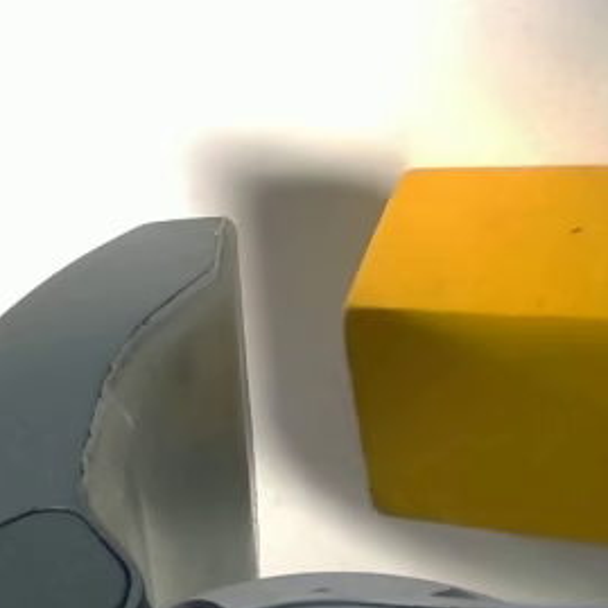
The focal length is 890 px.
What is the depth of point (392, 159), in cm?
14.6
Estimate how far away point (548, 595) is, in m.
0.19
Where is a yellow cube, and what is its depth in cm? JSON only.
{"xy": [518, 346], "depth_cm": 10.8}
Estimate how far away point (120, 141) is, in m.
0.16
